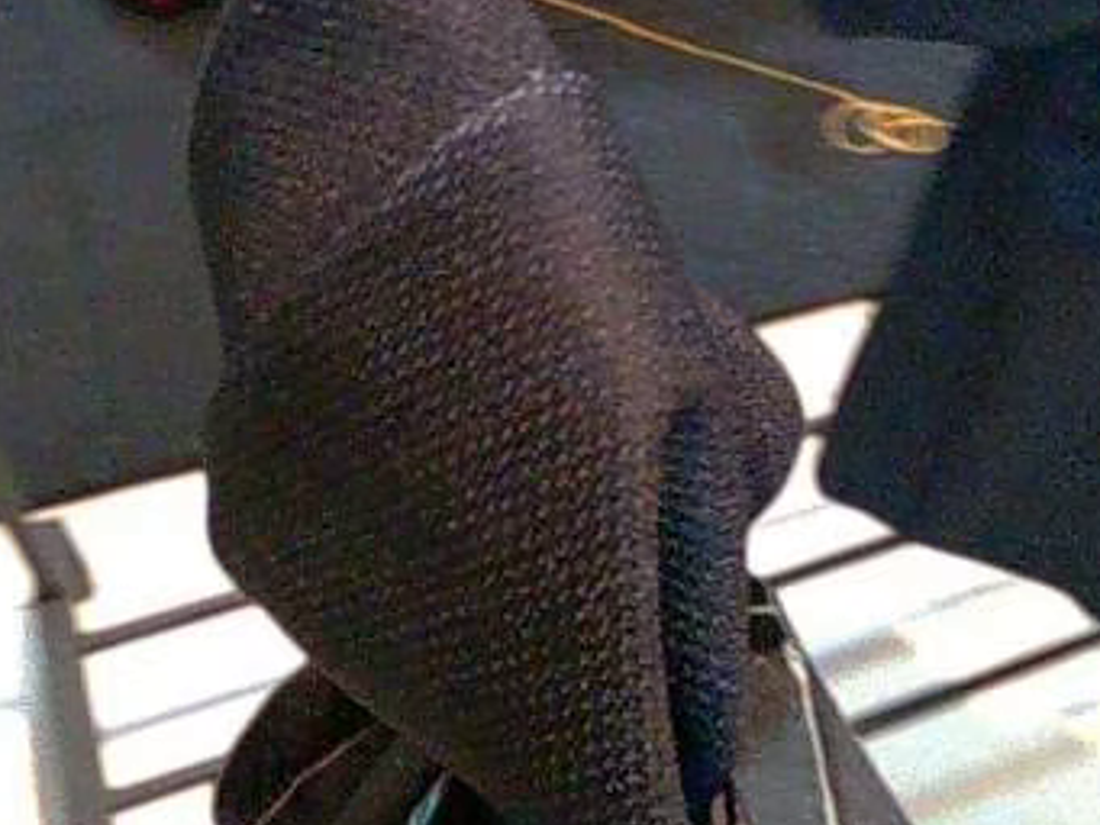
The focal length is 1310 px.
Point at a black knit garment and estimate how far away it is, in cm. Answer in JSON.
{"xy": [498, 446], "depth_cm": 6.5}
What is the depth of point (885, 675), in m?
0.895
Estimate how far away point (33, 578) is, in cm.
77.6
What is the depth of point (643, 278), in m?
0.069
